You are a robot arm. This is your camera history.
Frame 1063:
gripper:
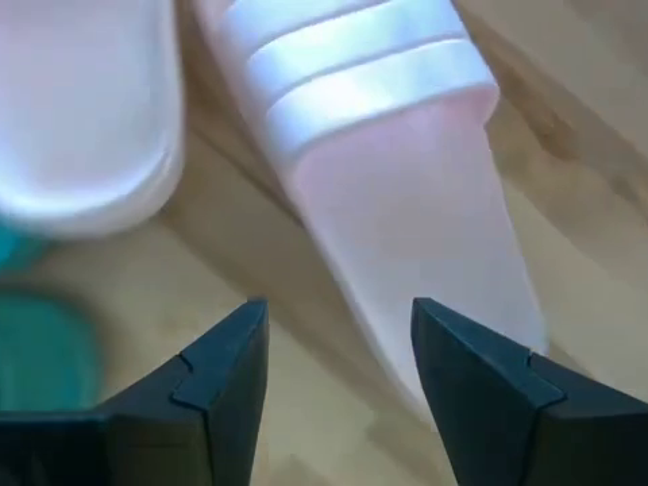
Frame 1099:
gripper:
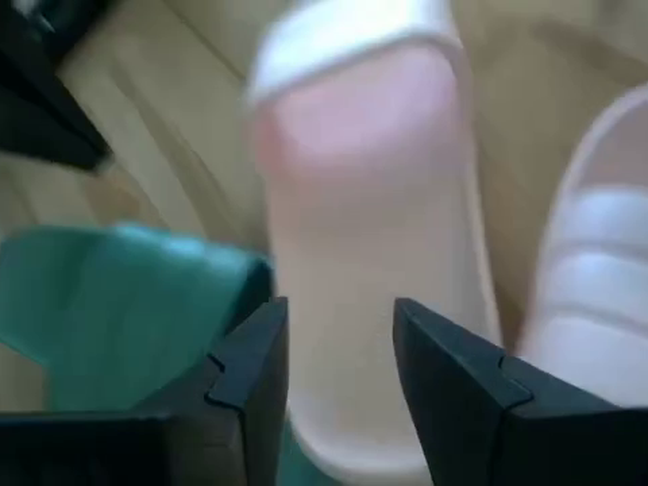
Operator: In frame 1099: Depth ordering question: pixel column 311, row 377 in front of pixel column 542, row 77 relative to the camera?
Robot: yep
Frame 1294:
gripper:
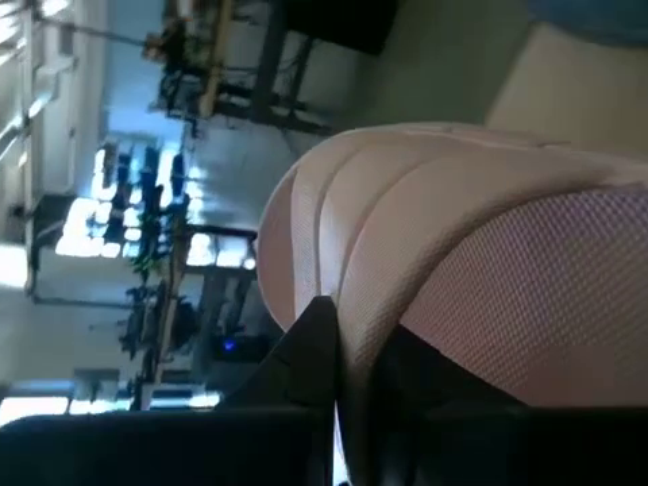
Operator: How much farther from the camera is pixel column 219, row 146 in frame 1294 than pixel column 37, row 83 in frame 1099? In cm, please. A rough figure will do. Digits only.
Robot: 424
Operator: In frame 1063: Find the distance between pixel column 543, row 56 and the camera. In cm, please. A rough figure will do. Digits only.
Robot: 22
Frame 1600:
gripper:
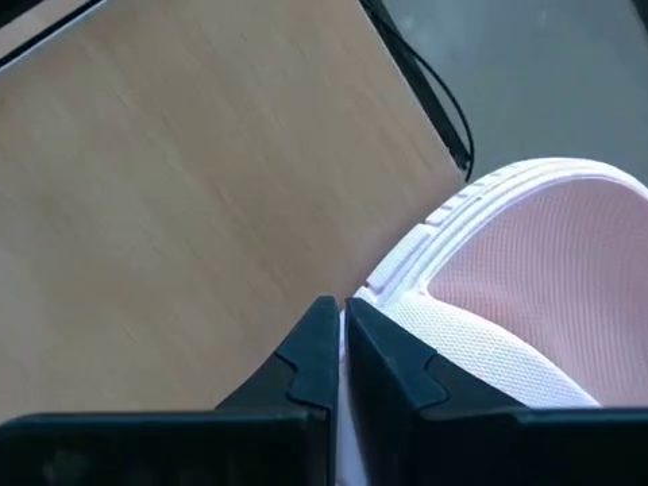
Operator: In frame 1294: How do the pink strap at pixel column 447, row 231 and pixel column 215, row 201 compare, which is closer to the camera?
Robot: pink strap at pixel column 447, row 231
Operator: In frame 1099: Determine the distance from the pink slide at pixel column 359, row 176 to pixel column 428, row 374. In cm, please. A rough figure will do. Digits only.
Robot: 10
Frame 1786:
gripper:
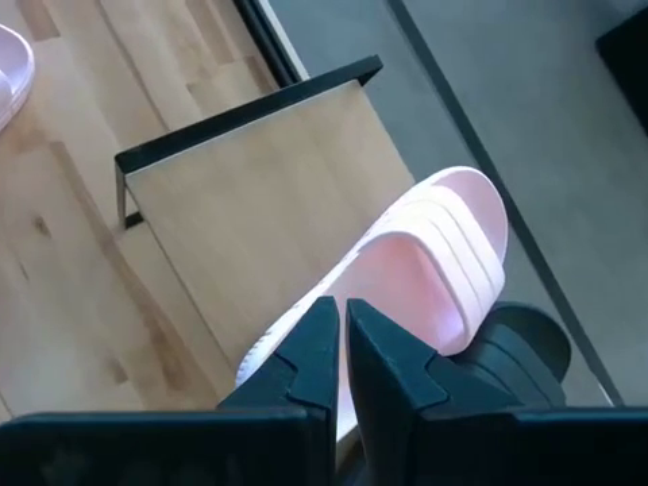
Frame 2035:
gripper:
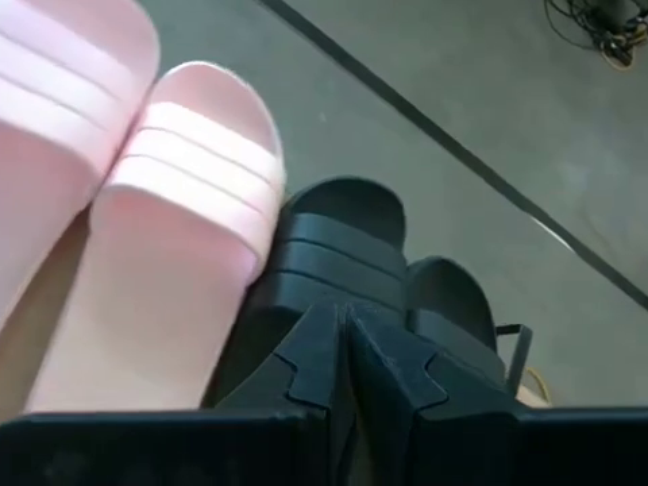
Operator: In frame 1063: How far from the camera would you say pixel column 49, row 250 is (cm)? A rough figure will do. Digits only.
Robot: 20
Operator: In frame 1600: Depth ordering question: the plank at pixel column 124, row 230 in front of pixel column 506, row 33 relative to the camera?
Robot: yep
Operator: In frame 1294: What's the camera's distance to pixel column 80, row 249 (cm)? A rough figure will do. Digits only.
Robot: 443
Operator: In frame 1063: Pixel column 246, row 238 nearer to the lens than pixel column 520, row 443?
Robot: nope
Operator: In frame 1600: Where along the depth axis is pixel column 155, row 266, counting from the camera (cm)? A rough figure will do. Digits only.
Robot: 26
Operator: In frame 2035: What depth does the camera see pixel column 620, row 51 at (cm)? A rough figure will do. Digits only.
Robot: 249
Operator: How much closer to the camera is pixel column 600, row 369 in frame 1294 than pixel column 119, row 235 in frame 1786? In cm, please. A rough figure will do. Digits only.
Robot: 28
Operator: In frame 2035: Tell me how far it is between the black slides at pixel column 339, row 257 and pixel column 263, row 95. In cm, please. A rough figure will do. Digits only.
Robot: 137
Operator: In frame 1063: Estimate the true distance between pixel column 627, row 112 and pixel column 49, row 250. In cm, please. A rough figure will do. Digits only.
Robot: 29
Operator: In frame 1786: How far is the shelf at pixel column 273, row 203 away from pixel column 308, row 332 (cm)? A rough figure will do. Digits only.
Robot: 23
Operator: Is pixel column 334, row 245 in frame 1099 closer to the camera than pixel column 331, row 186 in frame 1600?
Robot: yep
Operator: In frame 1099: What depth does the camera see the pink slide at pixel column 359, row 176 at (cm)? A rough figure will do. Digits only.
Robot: 17
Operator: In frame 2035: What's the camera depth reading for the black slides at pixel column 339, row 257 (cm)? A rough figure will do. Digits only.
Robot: 23
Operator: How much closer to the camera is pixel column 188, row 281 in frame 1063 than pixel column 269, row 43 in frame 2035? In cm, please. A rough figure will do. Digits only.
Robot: 135
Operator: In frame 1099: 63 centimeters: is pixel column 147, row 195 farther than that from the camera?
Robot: nope
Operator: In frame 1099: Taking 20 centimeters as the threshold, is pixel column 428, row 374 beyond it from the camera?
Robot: nope
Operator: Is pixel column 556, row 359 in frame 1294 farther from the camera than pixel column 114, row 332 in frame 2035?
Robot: nope
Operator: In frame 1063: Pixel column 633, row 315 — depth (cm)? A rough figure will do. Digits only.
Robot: 23
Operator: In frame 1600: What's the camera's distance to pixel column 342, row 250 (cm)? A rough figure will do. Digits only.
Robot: 28
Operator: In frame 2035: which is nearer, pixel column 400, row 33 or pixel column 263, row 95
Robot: pixel column 263, row 95
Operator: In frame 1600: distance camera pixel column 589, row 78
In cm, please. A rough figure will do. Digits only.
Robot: 122
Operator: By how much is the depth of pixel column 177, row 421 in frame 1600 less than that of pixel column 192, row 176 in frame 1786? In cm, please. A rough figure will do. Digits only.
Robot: 25
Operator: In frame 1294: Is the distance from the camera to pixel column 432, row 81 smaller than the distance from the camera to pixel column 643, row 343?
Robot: nope
